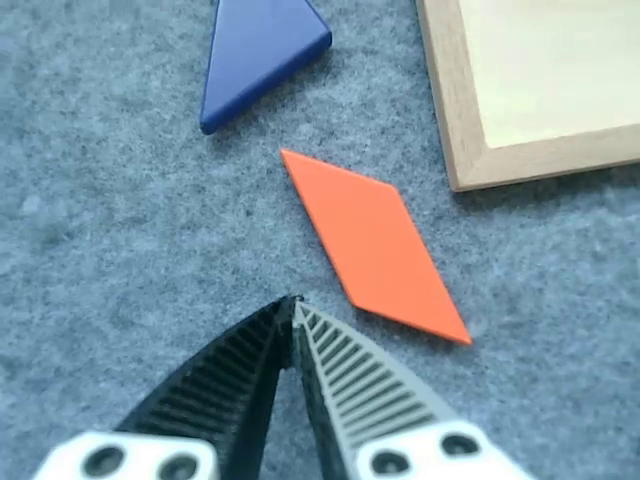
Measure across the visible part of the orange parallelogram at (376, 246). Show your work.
True size: about 2.4 cm
Edges: (334, 267), (415, 227)
Apparent size = sqrt((415 - 334)^2 + (267 - 227)^2) = 90 px
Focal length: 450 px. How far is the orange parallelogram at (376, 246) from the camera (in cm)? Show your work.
Depth = focal length * true size / apparent size = 450 * 2.4 / 90 = 12.0 cm
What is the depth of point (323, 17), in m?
0.135
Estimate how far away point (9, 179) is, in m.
0.137
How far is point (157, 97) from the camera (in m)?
0.136
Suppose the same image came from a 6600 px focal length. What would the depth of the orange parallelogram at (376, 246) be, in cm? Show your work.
Depth = focal length * true size / apparent size = 6600 * 2.4 / 90 = 176.0 cm
